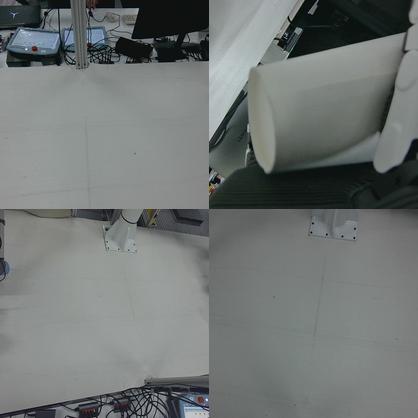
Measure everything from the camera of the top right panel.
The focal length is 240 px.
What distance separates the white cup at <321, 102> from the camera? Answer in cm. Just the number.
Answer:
10.5
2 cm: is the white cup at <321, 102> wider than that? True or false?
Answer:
true
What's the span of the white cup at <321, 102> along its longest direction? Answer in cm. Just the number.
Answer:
7.0
